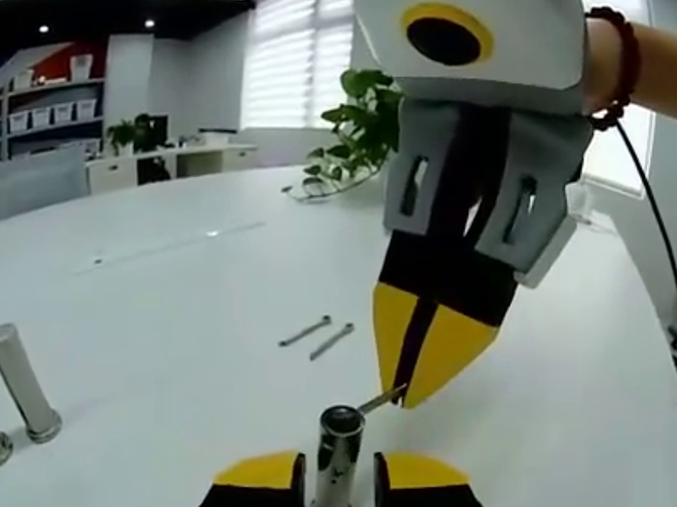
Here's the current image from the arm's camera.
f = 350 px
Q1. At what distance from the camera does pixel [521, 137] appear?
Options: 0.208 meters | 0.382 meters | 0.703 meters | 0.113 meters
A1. 0.113 meters

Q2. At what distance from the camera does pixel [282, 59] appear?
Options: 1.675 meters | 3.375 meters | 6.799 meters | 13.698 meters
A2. 3.375 meters

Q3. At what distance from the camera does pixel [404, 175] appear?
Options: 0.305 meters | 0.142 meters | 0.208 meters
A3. 0.142 meters

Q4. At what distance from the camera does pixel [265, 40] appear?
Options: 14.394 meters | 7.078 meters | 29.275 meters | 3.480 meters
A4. 3.480 meters

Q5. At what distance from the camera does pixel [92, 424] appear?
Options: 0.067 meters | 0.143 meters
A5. 0.143 meters

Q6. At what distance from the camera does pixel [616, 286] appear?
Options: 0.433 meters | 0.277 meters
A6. 0.433 meters

